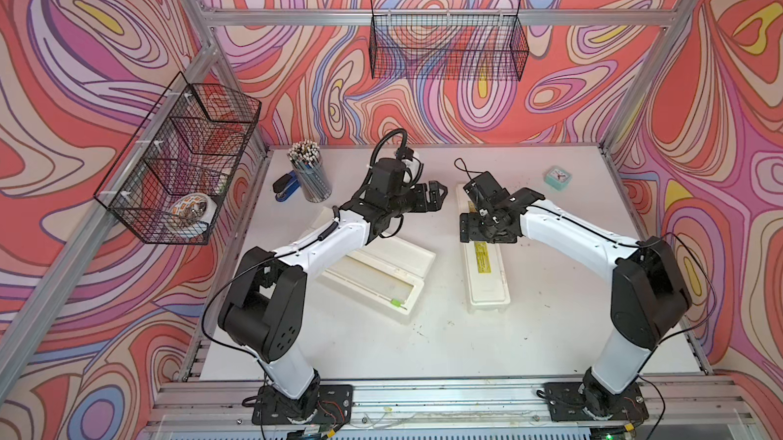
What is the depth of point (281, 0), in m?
0.897
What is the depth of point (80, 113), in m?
0.595
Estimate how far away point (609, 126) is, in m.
1.219
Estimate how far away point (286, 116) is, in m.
1.160
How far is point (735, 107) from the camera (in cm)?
75.7
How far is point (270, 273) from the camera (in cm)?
50.4
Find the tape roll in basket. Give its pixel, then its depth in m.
(193, 206), 0.743 m
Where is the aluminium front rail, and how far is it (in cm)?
(453, 422), 73.6 cm
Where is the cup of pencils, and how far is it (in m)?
(306, 156), 0.953 m
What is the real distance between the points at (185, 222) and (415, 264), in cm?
49.9
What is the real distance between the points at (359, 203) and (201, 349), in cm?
55.7
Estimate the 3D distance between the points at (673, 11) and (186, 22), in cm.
120.1
